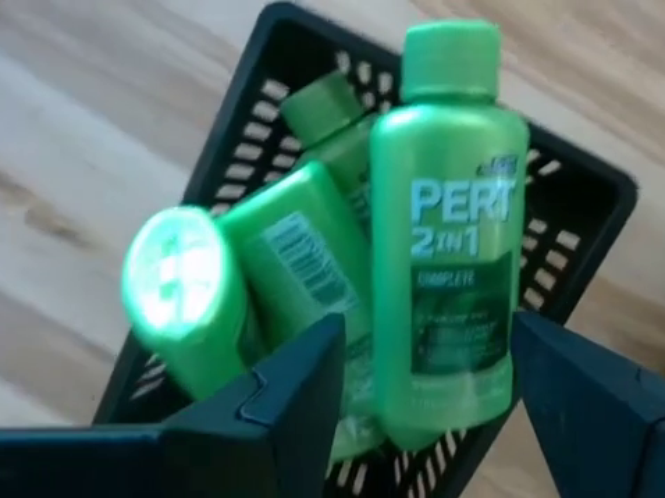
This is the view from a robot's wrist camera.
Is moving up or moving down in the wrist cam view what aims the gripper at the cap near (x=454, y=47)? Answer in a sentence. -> For the fingers to point right at the cap near (x=454, y=47), the wrist-cam view says move up.
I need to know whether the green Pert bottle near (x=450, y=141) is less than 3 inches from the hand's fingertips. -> Yes.
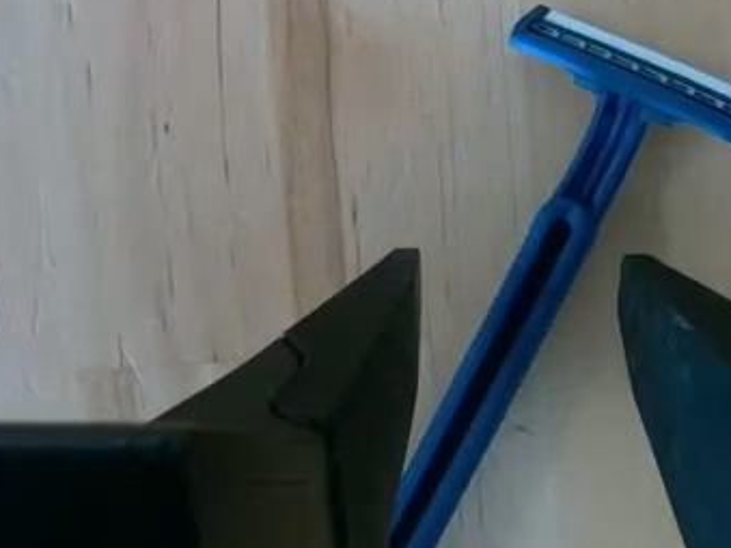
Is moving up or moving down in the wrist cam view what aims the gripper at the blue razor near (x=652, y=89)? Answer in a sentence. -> For the fingers to point right at the blue razor near (x=652, y=89), the wrist-cam view says move up.
